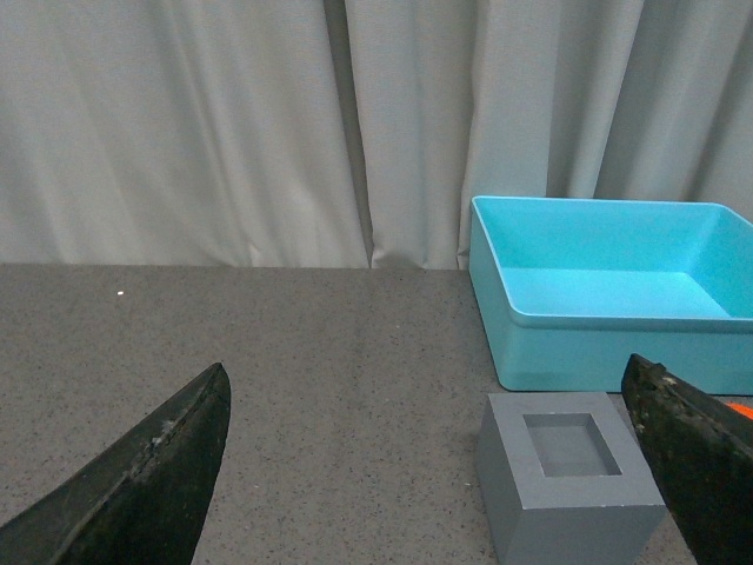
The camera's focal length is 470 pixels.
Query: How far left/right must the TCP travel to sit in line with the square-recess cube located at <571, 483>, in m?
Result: 0.109 m to the right or so.
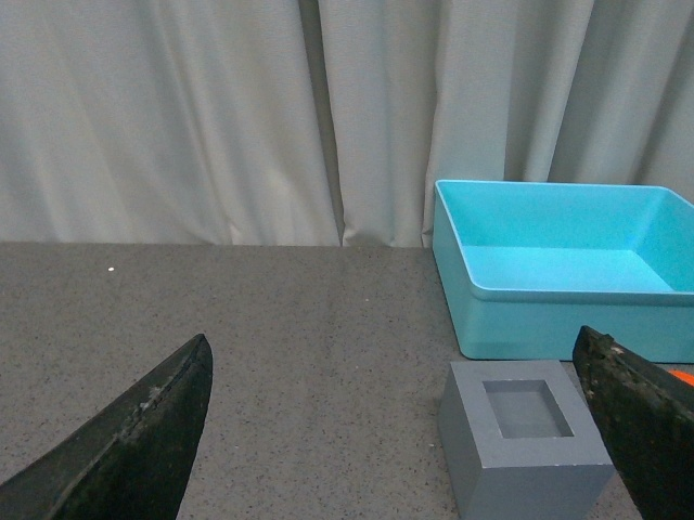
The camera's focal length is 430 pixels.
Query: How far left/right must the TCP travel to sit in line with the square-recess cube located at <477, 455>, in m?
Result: 0.075 m to the right or so.
